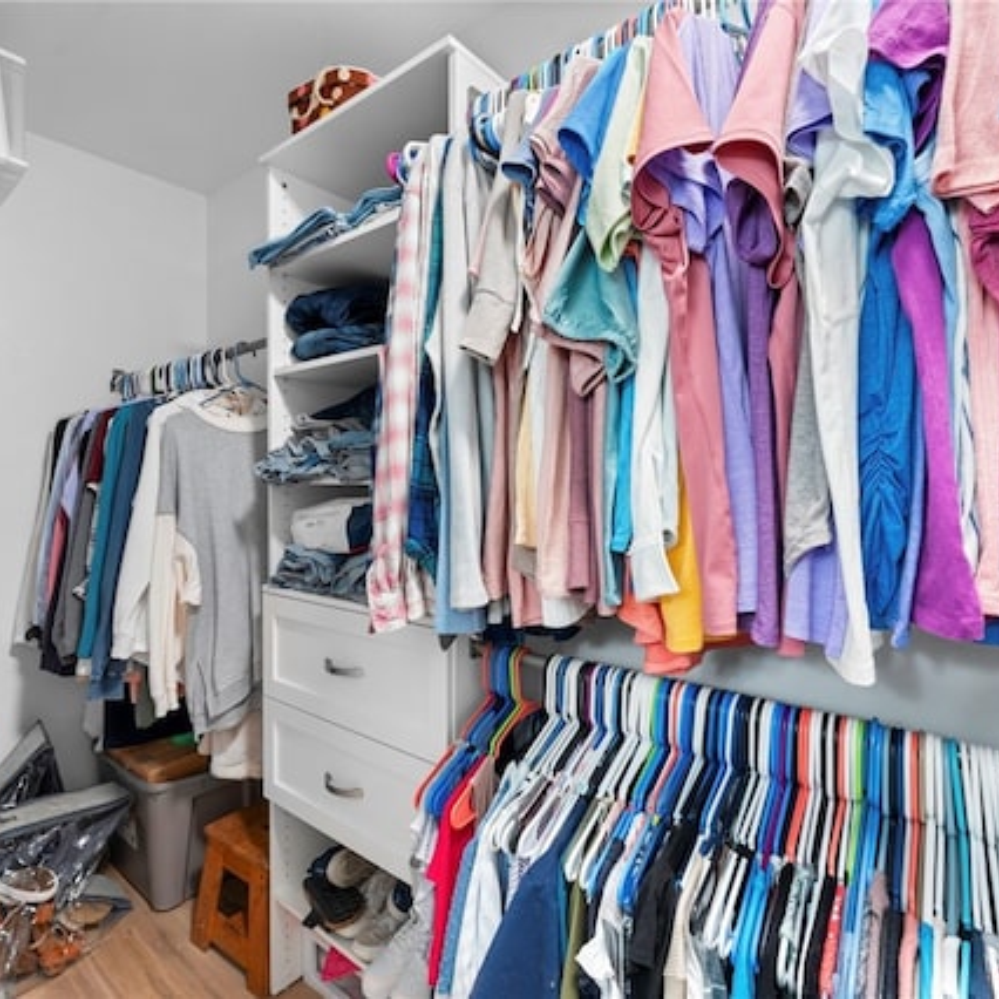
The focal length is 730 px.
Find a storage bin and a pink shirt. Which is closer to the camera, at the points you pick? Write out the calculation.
Storage bin: at (165, 824), depth: about 175.1 cm
Pink shirt: at (688, 317), depth: about 79.0 cm
Comparison: 79.0 < 175.1
Closer to the camera: pink shirt
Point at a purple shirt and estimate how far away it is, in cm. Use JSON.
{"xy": [723, 280], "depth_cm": 79.1}
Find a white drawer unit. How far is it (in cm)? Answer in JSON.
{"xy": [324, 643], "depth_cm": 135.0}
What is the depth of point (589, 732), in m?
1.111
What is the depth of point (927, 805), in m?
0.871
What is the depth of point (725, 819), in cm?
93.4
